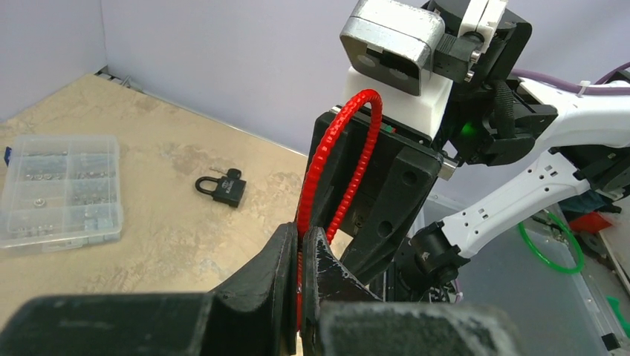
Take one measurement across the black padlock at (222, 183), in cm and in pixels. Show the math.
True size ≈ 8.7 cm
Edge pixels: (203, 176), (244, 191)
Apparent size = √((244 - 203)² + (191 - 176)²) = 44 px
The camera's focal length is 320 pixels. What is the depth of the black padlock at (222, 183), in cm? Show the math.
Depth = focal length × true size / apparent size = 320 × 8.7 / 44 = 63.3 cm
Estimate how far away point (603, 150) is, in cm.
38.5
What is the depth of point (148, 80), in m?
0.773
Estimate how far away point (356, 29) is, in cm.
14.8
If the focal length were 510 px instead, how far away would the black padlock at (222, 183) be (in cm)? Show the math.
Depth = focal length × true size / apparent size = 510 × 8.7 / 44 = 100.8 cm
